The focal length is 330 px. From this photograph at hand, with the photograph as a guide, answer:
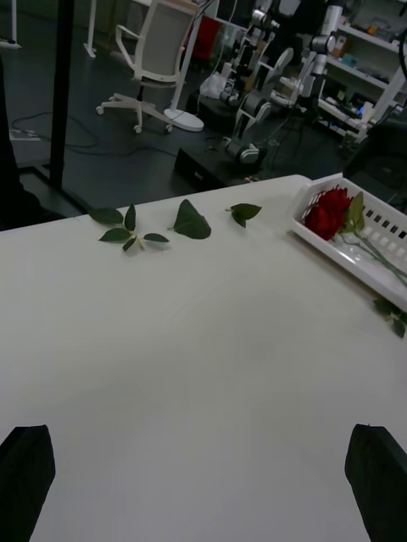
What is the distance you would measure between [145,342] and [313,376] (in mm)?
255

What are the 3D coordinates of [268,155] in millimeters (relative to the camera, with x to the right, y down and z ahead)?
(700, -1218, 3483)

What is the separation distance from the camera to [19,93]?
287.6 centimetres

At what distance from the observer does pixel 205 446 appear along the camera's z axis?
0.365 m

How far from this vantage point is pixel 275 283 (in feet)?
2.106

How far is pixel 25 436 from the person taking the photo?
9.6 cm

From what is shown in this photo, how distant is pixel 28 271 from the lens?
46.5cm

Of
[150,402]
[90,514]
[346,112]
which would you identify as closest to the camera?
[90,514]

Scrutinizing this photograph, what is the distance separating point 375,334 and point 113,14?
20.386ft

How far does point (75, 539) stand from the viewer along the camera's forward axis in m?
0.273

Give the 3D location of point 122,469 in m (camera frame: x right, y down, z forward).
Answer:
(-0.077, 0.194, 0.322)

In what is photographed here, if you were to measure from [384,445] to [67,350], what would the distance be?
1.225ft

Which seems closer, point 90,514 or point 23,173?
point 90,514

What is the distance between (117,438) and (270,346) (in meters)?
0.262

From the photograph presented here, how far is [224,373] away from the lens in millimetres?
446

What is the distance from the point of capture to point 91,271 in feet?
1.658

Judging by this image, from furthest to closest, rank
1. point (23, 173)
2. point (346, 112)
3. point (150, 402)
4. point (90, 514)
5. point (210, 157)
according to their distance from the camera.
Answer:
1. point (346, 112)
2. point (210, 157)
3. point (23, 173)
4. point (150, 402)
5. point (90, 514)

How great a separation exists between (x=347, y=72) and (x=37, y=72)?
14.753 feet

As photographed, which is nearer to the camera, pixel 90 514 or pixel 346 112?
pixel 90 514

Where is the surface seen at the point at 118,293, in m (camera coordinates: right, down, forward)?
(-0.123, 0.033, 0.491)

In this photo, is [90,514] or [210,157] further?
[210,157]

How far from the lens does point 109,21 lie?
16.622 ft
